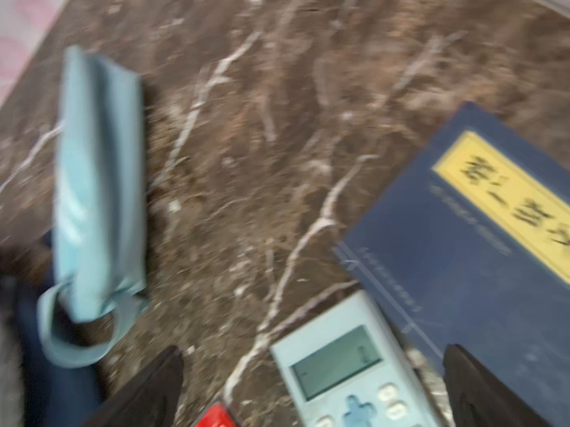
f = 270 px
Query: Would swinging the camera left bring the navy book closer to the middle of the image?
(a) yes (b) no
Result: (b) no
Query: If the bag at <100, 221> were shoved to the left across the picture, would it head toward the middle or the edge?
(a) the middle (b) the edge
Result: (b) the edge
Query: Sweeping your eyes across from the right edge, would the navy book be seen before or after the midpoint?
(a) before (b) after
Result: (a) before
